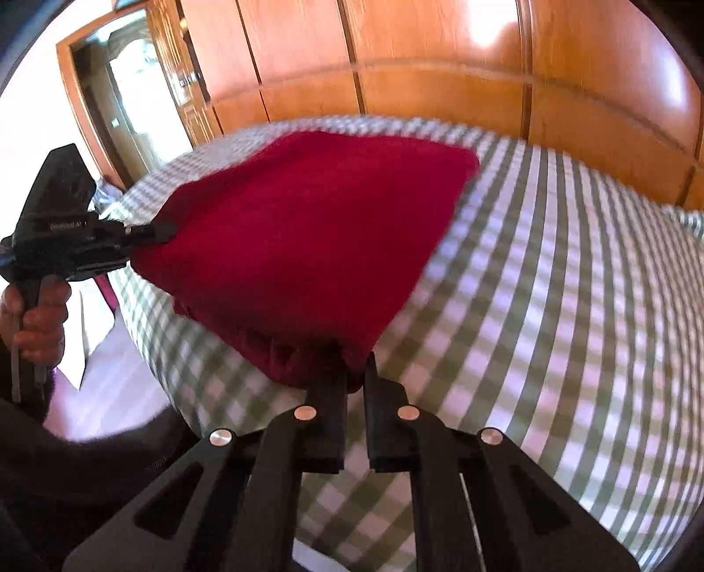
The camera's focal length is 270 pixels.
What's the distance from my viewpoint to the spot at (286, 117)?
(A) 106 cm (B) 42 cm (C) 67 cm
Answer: C
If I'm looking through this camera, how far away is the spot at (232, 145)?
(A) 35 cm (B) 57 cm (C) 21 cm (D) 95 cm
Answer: B
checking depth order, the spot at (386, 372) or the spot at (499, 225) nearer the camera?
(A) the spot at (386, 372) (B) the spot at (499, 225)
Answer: A
